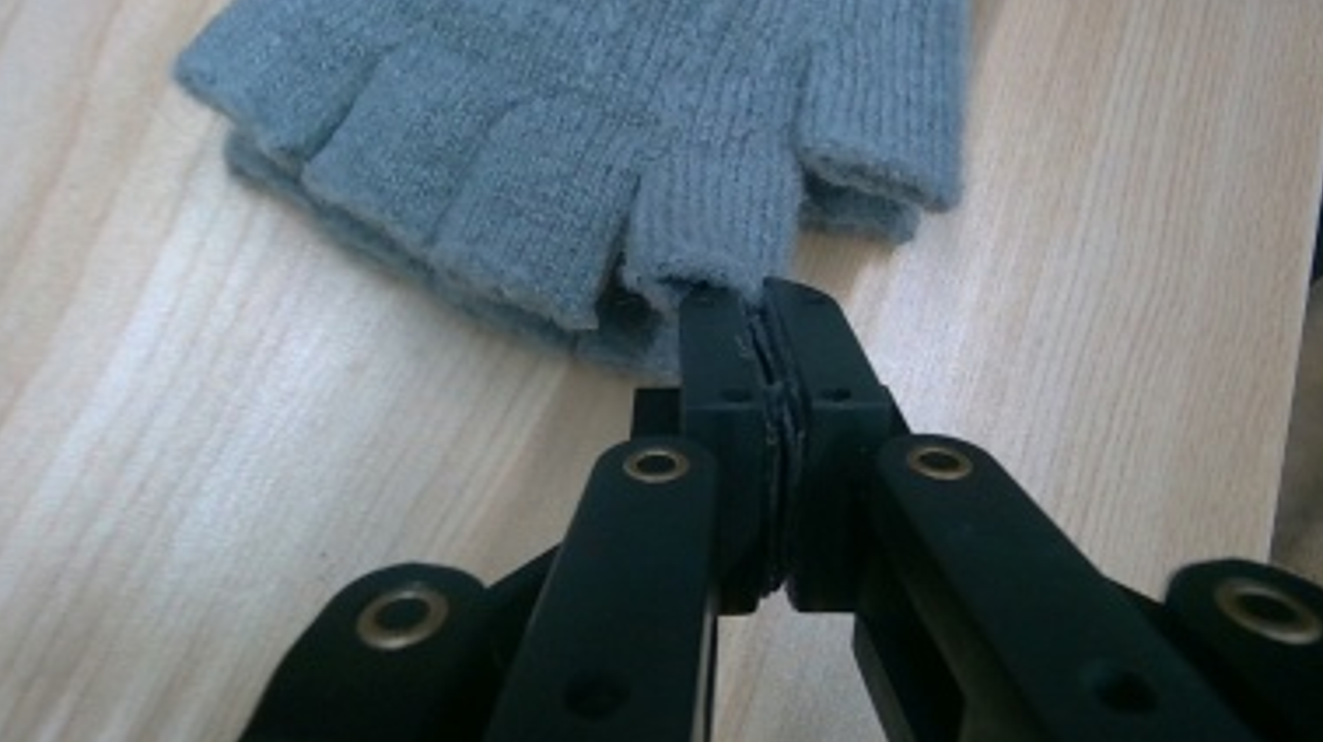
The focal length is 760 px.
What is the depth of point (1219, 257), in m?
0.15
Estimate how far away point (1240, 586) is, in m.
0.06
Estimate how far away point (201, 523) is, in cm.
11.8
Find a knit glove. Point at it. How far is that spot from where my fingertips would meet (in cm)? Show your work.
Where the fingertips would meet: pixel (764, 411), depth ~ 11.4 cm
Knit glove: pixel (561, 106), depth ~ 11.9 cm
Ahead = object depth - fingertip depth = 11.9 - 11.4 = 0.5 cm
Right of the fingertips ~ -3.1 cm
Down from the fingertips ~ -4.7 cm
Total distance = sqrt(ahead**2 + right**2 + down**2) = sqrt(0.5**2 + (-3.1)**2 + (-4.7)**2) = 5.7 cm
